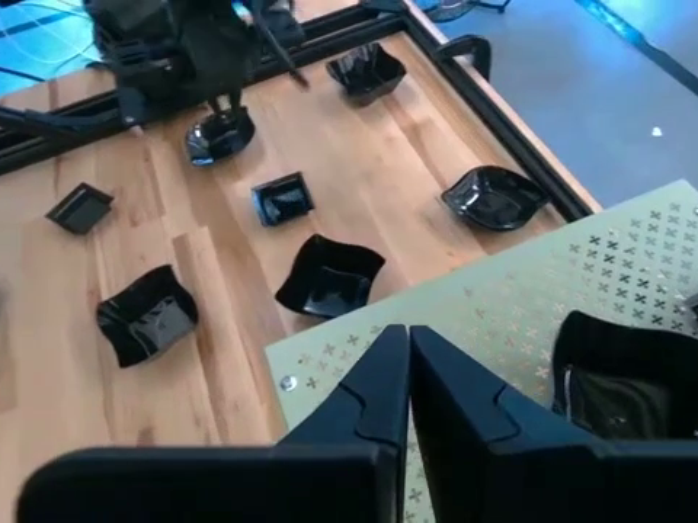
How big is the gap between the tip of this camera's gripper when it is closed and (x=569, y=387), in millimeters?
187

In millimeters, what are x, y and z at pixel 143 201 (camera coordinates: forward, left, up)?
(597, 255, 75)

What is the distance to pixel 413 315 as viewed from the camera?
29.8 cm

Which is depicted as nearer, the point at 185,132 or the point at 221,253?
the point at 221,253

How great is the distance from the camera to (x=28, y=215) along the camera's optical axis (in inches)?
24.05

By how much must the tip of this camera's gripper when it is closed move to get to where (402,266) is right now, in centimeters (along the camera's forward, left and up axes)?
(38.6, -4.1, 1.3)

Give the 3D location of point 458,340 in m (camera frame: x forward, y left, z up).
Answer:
(0.285, -0.067, -0.048)

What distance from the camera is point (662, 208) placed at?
0.312 metres

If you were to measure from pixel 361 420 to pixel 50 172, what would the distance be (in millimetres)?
726

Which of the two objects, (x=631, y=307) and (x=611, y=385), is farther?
(x=631, y=307)

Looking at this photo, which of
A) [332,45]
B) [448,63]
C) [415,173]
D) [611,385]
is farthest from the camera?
[332,45]

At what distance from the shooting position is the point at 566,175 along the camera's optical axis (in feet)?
1.698

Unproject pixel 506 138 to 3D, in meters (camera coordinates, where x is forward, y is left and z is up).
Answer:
(0.554, -0.189, 0.147)

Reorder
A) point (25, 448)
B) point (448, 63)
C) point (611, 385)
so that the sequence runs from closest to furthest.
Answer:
1. point (611, 385)
2. point (25, 448)
3. point (448, 63)

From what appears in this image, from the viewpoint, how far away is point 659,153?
5.234 ft

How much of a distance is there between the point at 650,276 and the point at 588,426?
0.372 ft

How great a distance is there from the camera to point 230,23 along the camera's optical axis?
1.400 feet

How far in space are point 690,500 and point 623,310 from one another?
0.282 metres

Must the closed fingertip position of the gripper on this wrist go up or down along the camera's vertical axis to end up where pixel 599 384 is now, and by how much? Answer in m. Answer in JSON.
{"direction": "down", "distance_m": 0.050}

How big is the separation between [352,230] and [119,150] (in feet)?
1.179

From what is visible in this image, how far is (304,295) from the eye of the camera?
456 mm

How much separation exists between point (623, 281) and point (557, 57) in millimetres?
1992

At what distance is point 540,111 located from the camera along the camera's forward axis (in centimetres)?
177.9

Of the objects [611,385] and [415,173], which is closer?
[611,385]

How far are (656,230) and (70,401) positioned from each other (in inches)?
20.74

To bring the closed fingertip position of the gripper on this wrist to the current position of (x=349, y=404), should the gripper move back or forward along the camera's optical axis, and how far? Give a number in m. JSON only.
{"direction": "back", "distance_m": 0.041}

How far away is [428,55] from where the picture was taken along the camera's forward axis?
2.186 ft
